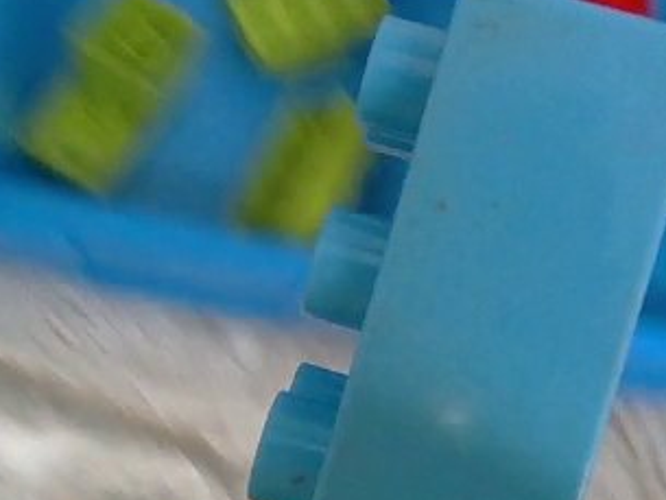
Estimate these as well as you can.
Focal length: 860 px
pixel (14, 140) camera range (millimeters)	286
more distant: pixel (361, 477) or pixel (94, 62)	pixel (94, 62)
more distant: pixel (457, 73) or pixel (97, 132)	pixel (97, 132)
